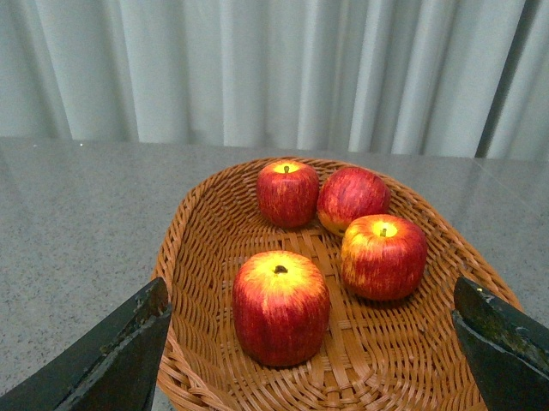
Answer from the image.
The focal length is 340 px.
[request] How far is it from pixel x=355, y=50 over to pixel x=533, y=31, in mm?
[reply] around 276 millimetres
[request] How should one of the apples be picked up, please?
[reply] Please grip it gently around its sides and lift it slowly, so that it doesn't bruise.
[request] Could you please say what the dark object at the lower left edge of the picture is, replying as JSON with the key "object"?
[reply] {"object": "black gripper finger"}
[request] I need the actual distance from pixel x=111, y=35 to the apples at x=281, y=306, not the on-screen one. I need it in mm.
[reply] around 628 millimetres
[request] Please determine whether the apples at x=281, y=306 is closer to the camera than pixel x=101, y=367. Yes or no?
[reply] no
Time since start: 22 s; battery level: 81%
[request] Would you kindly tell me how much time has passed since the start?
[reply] 22 seconds have passed since the start.
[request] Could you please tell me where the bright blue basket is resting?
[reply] The basket is actually brown rather than blue, and it is resting on a grey speckled surface.
